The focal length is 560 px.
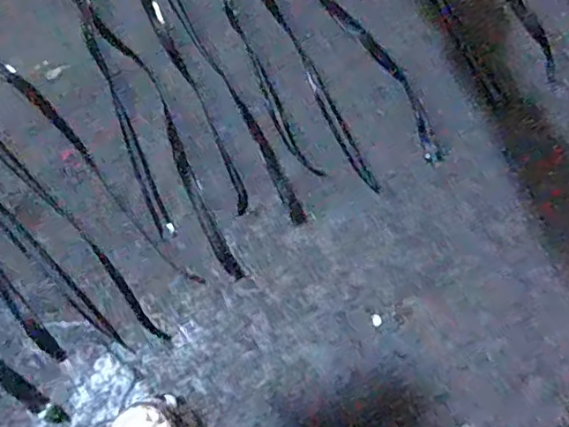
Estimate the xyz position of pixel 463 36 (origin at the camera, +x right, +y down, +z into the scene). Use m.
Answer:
(0.215, -0.217, 0.698)

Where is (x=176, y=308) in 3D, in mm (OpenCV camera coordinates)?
(-118, 102, 609)

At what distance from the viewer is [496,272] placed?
641 millimetres

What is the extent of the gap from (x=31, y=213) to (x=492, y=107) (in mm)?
550

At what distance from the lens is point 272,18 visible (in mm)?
703

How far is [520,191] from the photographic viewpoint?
0.661 metres

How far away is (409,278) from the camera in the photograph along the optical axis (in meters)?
0.635

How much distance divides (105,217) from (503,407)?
0.461 metres

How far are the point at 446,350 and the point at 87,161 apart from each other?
1.461 feet

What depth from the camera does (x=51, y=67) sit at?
26.20 inches

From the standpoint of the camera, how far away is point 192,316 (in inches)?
24.02

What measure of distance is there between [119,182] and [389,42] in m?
0.368

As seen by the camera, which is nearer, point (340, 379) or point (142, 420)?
point (142, 420)

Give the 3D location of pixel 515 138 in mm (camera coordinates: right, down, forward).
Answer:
(263, -88, 677)

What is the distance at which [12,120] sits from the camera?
0.643 metres

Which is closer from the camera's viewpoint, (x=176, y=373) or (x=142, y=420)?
(x=142, y=420)

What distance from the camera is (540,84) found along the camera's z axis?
2.232 feet

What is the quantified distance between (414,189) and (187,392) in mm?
335

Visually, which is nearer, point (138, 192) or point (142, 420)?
point (142, 420)

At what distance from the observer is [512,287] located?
0.638 meters

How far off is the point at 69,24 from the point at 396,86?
41.8 centimetres
